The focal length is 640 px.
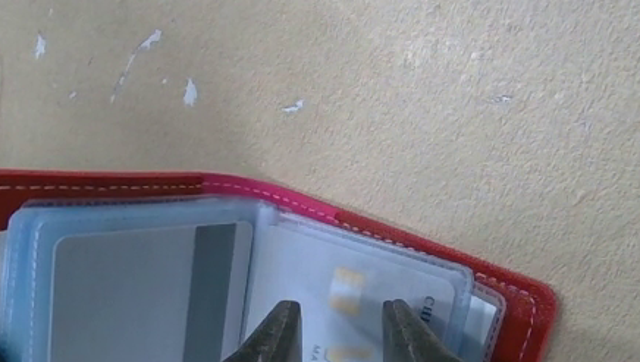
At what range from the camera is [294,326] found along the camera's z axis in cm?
12.8

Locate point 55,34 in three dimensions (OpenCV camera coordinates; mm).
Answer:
(-87, -48, 220)

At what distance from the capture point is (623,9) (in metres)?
0.125

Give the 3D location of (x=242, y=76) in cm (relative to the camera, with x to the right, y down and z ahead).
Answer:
(-2.1, -2.8, 17.8)

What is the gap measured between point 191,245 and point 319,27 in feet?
0.205

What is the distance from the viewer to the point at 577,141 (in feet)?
0.431

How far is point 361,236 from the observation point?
6.24 inches

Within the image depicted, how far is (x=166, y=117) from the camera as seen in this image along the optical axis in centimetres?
19.5

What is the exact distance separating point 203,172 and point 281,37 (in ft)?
0.151

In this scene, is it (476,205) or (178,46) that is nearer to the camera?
(476,205)

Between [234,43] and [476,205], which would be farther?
[234,43]

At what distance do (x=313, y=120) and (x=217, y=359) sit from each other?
0.227 ft

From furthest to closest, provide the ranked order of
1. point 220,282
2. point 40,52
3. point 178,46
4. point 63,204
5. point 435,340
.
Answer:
point 40,52, point 178,46, point 220,282, point 63,204, point 435,340

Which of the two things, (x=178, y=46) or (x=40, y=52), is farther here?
(x=40, y=52)

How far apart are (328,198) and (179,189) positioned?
3.7 centimetres

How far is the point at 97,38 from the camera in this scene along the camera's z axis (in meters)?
0.209

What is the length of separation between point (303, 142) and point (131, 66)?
0.221 ft

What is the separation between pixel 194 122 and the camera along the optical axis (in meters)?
0.189

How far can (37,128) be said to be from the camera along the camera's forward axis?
0.230m

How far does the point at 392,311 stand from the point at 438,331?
18 millimetres

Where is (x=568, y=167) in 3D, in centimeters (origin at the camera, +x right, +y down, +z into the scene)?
(5.2, -0.3, 13.3)

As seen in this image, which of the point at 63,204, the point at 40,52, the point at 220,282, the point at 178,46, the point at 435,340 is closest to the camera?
the point at 435,340

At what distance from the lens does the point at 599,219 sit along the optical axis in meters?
0.130
